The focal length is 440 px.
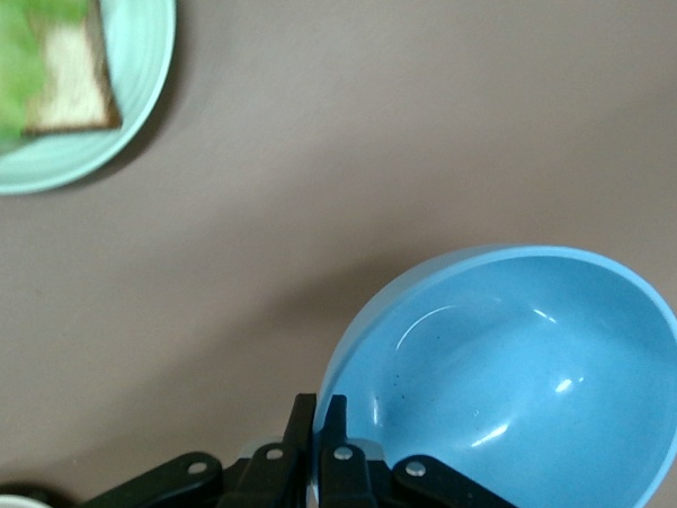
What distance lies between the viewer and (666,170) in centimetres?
30.7

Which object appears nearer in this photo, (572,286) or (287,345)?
(572,286)

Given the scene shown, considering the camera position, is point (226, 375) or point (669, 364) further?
point (226, 375)

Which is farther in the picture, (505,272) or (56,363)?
(56,363)

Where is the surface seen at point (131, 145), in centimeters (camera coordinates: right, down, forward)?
(-12.7, -6.6, 26.9)

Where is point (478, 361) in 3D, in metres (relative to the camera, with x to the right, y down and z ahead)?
(0.058, 0.045, 0.181)

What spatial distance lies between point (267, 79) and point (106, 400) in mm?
245

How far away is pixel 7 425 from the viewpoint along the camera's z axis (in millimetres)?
305

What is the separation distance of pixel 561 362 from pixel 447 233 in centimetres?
14.3

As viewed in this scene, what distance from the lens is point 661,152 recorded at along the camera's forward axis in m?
0.30

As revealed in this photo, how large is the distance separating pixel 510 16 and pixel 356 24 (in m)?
0.10

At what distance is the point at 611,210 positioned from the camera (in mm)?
310

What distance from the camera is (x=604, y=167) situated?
0.30 meters

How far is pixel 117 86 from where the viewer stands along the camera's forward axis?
9.95 inches

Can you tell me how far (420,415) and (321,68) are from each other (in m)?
0.21

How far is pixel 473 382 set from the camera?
0.18 metres

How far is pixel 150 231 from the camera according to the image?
0.28 metres

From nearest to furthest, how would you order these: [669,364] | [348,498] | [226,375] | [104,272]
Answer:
[348,498] → [669,364] → [104,272] → [226,375]

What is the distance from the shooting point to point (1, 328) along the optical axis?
0.29m

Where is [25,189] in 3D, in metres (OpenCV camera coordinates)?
(-0.177, -0.036, 0.248)

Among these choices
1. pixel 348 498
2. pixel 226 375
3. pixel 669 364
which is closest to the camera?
pixel 348 498

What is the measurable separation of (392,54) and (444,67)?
0.03 metres

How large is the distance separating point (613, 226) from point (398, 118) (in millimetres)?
179
